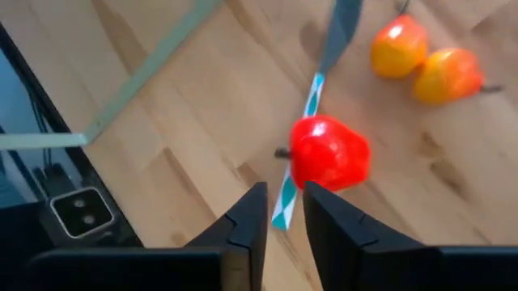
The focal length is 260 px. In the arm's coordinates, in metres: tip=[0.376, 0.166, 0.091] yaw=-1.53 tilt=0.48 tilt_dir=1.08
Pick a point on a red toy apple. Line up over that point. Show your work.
Red toy apple: at (328, 153)
Spot straight below the gripper: (323, 161)
Offset right in the image ≈ 0.003 m
Offset up in the image ≈ 0.005 m
Image right, in the arm's axes = (cos(yaw), sin(yaw)) = (cos(-1.53), sin(-1.53)) = (0.041, -0.999)
Image up, in the arm's axes = (-sin(yaw), cos(yaw)) = (0.999, 0.041)
Move = offset right × image right + offset up × image up = 0.003 × (0.041, -0.999) + 0.005 × (0.999, 0.041) = (0.005, -0.003) m
Goal = tip + move = (0.376, 0.166) + (0.005, -0.003) = (0.381, 0.163) m
Distance to move = √(0.005² + (-0.003)²) = 0.006 m
Lined up to begin with (within 0.02 m)? 0.006 < 0.02, so yes
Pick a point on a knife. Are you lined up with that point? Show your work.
Knife: at (341, 29)
Spot straight below the gripper: (323, 161)
Offset right in the image ≈ 0.006 m
Offset up in the image ≈ 0.090 m
Image right, in the arm's axes = (cos(yaw), sin(yaw)) = (cos(-1.53), sin(-1.53)) = (0.041, -0.999)
Image up, in the arm's axes = (-sin(yaw), cos(yaw)) = (0.999, 0.041)
Move = offset right × image right + offset up × image up = 0.006 × (0.041, -0.999) + 0.090 × (0.999, 0.041) = (0.090, -0.002) m
Goal = tip + move = (0.376, 0.166) + (0.090, -0.002) = (0.466, 0.164) m
Distance to move = √(0.090² + (-0.002)²) = 0.090 m
Lined up (within 0.02 m)? 0.090 ≥ 0.02, so no
